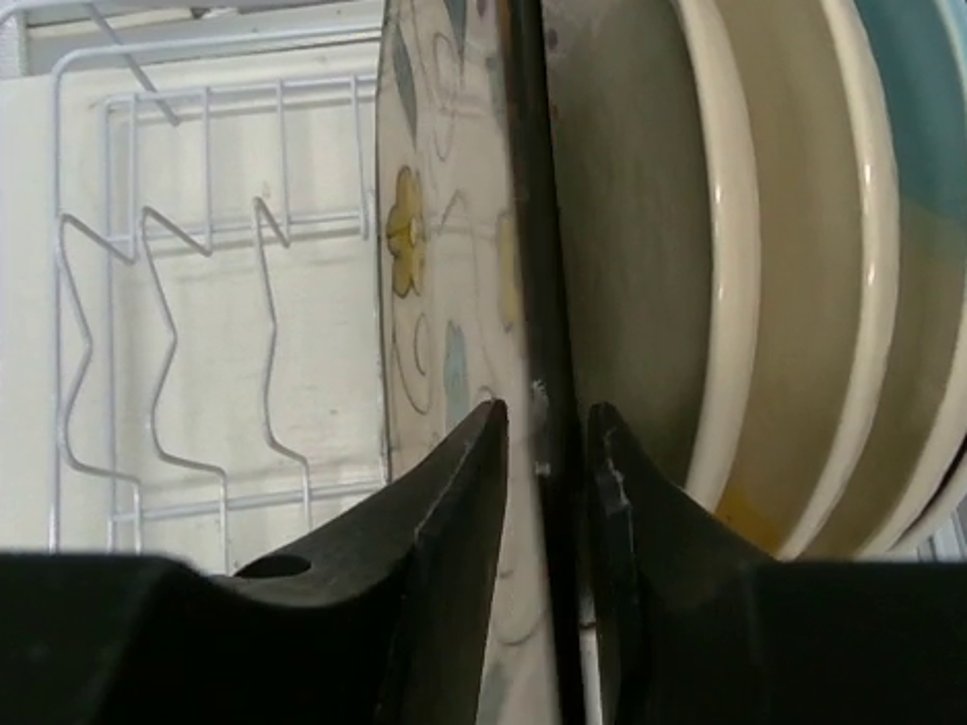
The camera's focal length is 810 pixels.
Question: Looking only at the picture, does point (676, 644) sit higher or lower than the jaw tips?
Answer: In the picture, point (676, 644) appears lower than the jaw tips.

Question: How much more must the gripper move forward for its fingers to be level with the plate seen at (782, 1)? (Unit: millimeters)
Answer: 73 millimeters in the pointing direction.

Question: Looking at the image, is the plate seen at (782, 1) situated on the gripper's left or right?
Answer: Right, that's it.

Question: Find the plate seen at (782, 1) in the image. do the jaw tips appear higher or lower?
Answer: In the image, the jaw tips appear lower than the plate seen at (782, 1).

